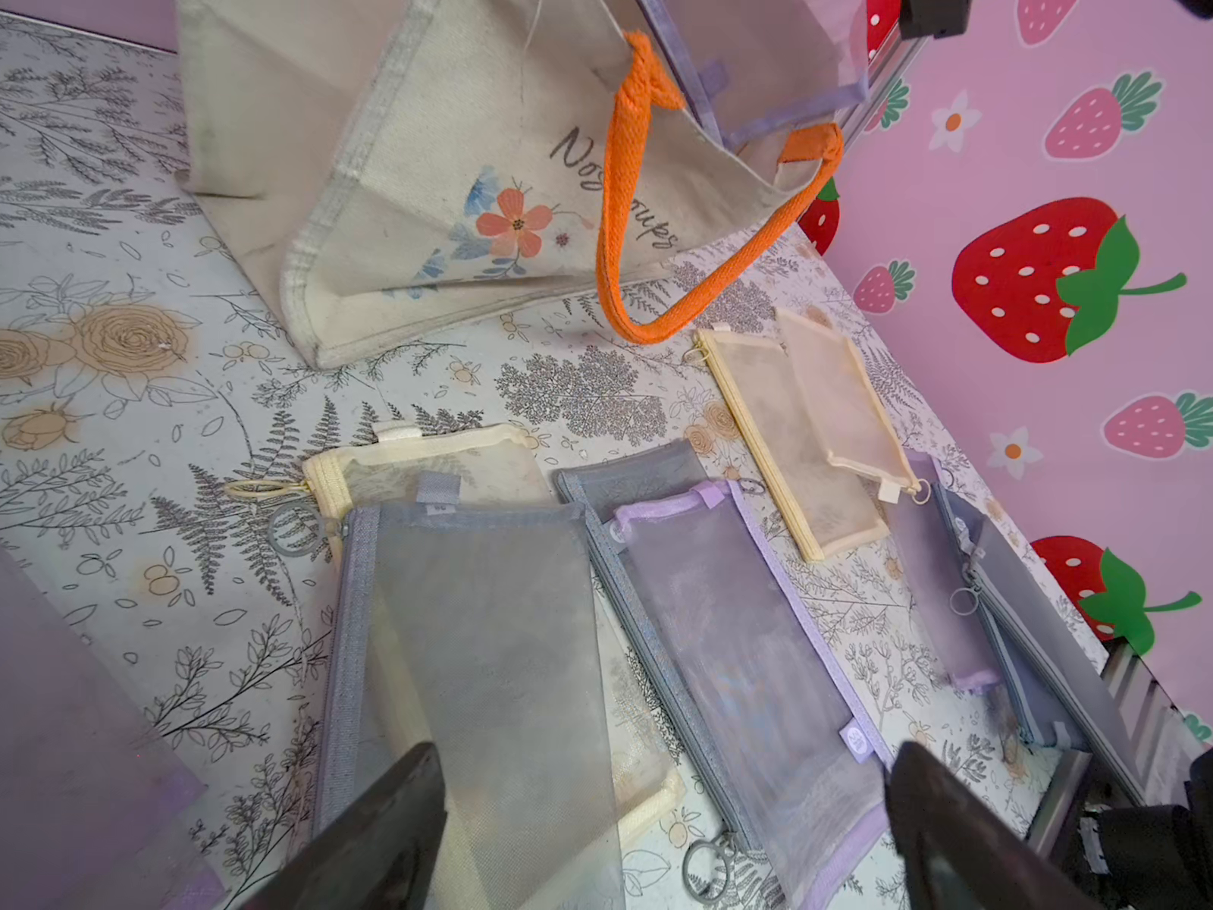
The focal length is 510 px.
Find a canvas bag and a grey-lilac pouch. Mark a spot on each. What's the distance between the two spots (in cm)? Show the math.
Canvas bag: pixel (412, 140), depth ≈ 22.5 cm
Grey-lilac pouch: pixel (795, 737), depth ≈ 31.9 cm
Gap in the image plane ≈ 35.1 cm
Depth gap = 31.9 − 22.5 = 9.4 cm
Total distance = √(gap in the image plane² + depth gap²) = √(35.1² + 9.4²) = 36.3 cm
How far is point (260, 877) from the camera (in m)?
0.18
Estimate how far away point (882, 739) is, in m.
0.35
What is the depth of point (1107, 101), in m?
0.54
